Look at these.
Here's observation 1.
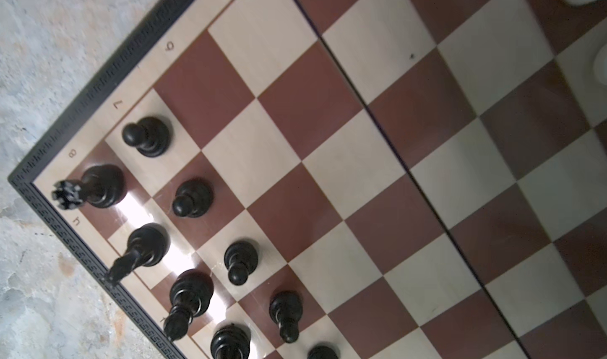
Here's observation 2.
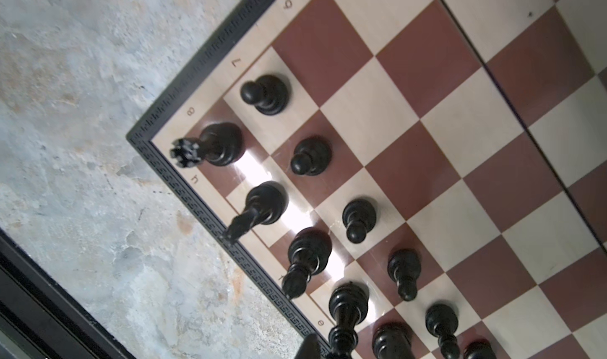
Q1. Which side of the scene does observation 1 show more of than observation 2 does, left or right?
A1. right

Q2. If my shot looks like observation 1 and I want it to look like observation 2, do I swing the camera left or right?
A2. left

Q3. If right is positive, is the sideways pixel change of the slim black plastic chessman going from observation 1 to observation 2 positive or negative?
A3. positive

